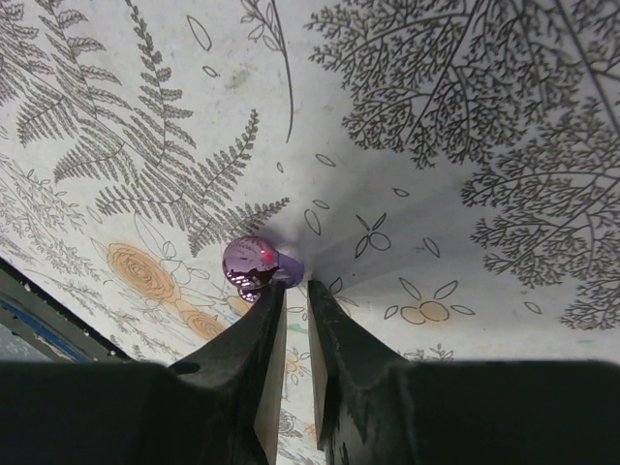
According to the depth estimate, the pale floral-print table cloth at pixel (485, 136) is 9.1 cm from the camera.
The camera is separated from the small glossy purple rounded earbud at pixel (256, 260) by 14.0 cm.
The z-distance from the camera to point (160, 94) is 11.9 cm.
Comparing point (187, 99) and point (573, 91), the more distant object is point (187, 99).
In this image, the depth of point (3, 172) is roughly 18.5 cm.
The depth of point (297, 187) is 12.2 cm.
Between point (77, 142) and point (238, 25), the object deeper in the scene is point (77, 142).
